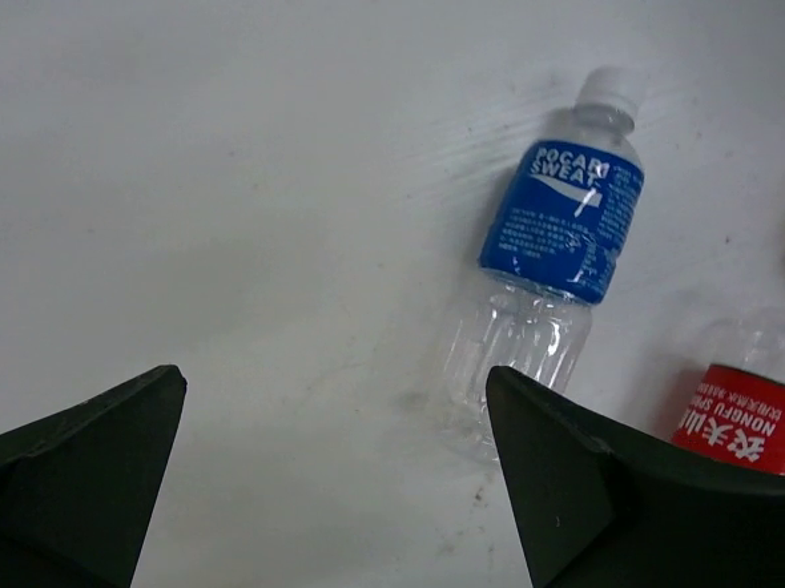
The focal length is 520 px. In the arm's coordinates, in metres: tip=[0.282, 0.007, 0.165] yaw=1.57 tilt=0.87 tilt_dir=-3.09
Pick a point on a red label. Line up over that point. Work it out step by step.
Red label: at (729, 423)
Spot straight below the gripper: (369, 341)
Offset right in the picture ~ 0.181 m
Offset up in the picture ~ -0.039 m
Picture right, in the arm's axes = (cos(yaw), sin(yaw)) = (cos(1.57), sin(1.57)) = (0.001, 1.000)
Picture up, in the arm's axes = (-sin(yaw), cos(yaw)) = (-1.000, 0.001)
Move = offset right * picture right + offset up * picture up = 0.181 * (0.001, 1.000) + (-0.039) * (-1.000, 0.001) = (0.039, 0.181) m
New position = tip + move = (0.282, 0.007) + (0.039, 0.181) = (0.321, 0.188) m
Distance to move = sqrt(0.039**2 + 0.181**2) = 0.185 m
Already lined up (within 0.02 m)? 0.185 >= 0.02, so no
